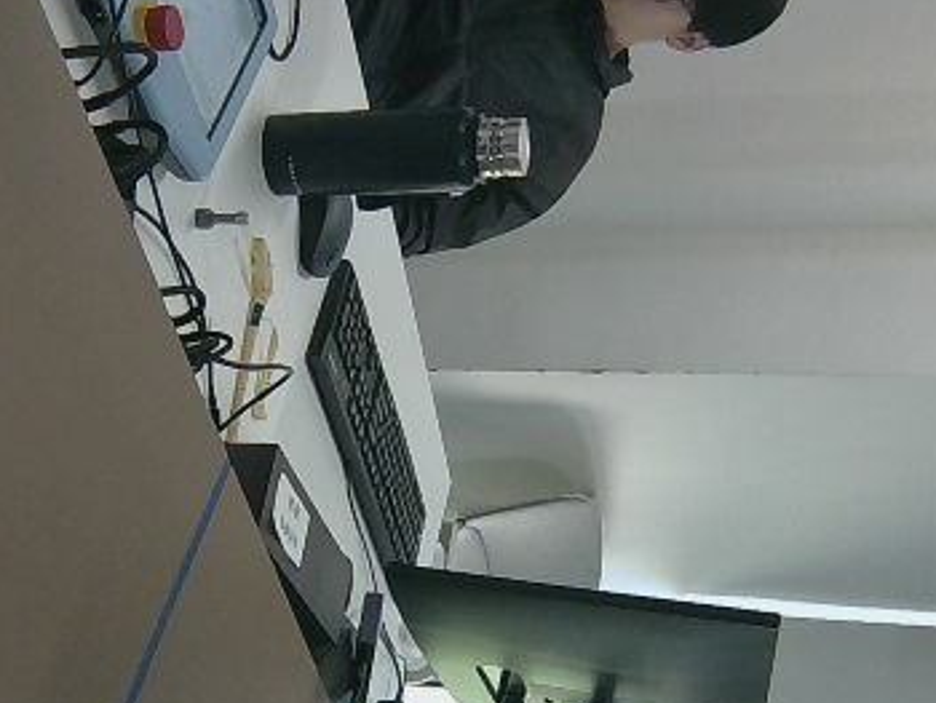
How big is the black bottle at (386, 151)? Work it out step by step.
True span ≈ 22.9 cm
Endpoints: (263, 157), (527, 146)
Span in the image = sqrt((527 - 263)^2 + (157 - 146)^2) = 264 px
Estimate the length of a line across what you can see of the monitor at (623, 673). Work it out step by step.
True span ≈ 31.1 cm
Endpoints: (418, 644), (765, 693)
Span in the image = sqrt((765 - 418)^2 + (693 - 644)^2) = 350 px
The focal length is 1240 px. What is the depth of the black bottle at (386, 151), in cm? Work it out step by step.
Depth = focal length * true span / span in the image = 1240 * 22.9 / 264 = 107.6 cm
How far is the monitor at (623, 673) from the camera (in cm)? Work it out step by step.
Depth = focal length * true span / span in the image = 1240 * 31.1 / 350 = 110.2 cm
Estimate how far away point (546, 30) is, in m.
1.648
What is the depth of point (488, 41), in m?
1.623
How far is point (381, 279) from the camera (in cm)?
142.9
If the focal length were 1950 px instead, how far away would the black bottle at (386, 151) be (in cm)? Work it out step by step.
Depth = focal length * true span / span in the image = 1950 * 22.9 / 264 = 169.1 cm
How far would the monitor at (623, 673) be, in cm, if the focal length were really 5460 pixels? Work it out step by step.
Depth = focal length * true span / span in the image = 5460 * 31.1 / 350 = 485.2 cm
